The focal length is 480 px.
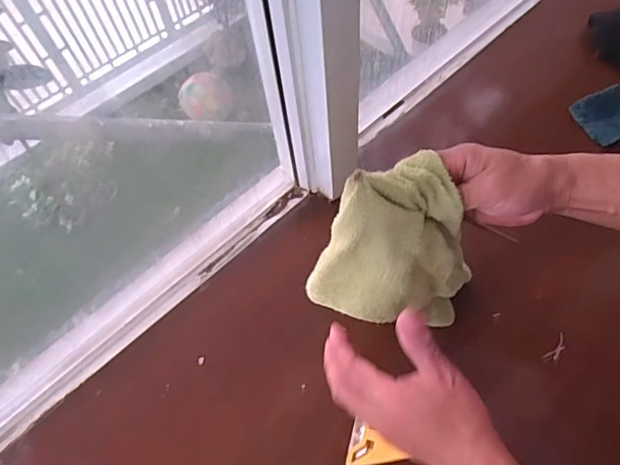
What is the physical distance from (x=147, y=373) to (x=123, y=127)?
0.76m

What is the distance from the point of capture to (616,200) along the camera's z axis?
34.1 centimetres

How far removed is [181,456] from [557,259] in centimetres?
45.2

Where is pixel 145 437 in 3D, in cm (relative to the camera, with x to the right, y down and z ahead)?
(-15.7, 19.6, 47.4)

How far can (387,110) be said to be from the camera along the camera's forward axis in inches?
25.76

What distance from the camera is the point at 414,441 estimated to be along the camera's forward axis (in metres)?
0.32

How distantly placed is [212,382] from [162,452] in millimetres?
76

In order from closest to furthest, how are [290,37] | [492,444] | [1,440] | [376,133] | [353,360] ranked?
[492,444] → [353,360] → [290,37] → [1,440] → [376,133]

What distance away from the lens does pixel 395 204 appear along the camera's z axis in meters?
0.32

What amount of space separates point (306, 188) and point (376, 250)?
269mm

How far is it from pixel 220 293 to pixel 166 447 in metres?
0.16

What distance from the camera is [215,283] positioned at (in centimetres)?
53.5

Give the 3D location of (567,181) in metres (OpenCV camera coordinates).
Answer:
(0.191, -0.038, 0.347)

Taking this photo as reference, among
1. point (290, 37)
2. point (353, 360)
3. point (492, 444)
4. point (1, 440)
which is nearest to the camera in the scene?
point (492, 444)

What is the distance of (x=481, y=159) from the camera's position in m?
0.35

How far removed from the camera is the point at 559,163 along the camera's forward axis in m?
0.35

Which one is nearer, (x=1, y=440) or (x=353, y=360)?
(x=353, y=360)

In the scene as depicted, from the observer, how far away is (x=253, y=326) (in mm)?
514

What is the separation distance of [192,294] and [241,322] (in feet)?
0.21

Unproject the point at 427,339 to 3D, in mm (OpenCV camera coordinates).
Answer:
(79, 72, 320)

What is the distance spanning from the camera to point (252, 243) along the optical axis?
0.56m

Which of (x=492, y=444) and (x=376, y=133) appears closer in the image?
(x=492, y=444)

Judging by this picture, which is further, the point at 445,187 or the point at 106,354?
the point at 106,354
